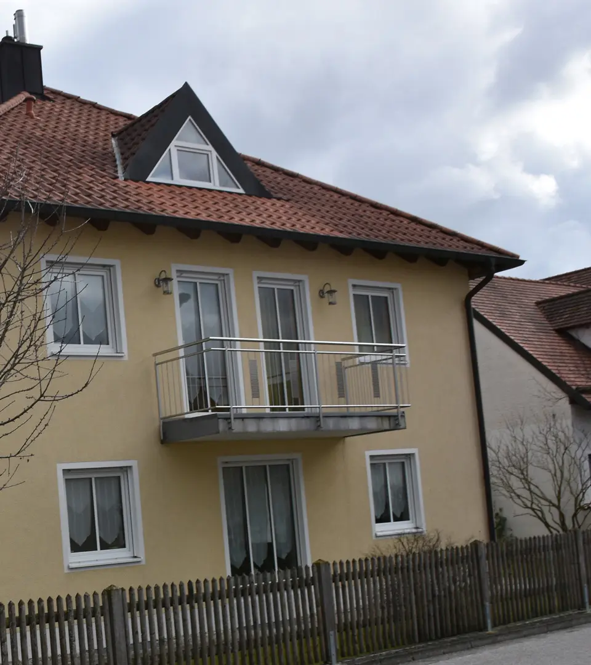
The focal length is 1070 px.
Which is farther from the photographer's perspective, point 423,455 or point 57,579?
point 423,455

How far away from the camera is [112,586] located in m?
10.5

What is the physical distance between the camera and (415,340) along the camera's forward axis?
18.2 meters

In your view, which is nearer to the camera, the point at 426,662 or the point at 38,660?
the point at 38,660

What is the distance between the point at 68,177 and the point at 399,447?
691cm

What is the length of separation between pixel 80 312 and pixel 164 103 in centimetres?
465

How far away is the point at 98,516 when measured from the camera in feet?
46.7

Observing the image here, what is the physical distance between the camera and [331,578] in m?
12.3

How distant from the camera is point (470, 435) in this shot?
18.8m

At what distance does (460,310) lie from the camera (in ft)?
63.0

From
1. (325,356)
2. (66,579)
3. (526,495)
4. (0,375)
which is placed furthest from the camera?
(526,495)

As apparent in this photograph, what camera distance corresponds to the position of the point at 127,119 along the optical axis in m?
20.1

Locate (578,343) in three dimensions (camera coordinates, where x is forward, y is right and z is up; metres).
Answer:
(25.50, 6.73, -0.26)

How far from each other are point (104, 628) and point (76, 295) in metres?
4.54

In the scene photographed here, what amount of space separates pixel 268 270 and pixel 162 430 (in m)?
3.22

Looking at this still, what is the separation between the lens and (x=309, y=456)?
16.6 metres

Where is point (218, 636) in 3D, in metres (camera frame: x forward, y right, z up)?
(11.19, -0.80, -3.16)

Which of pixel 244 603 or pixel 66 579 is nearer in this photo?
pixel 244 603

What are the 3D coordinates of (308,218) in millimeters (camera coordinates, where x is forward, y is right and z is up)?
(17609, 217, 1872)

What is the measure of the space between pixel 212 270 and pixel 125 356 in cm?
208

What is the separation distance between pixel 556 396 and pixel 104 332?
11849 mm

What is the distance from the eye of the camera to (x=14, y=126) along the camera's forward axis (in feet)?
55.9

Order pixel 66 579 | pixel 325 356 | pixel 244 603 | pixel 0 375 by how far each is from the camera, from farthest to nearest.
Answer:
pixel 325 356
pixel 66 579
pixel 244 603
pixel 0 375
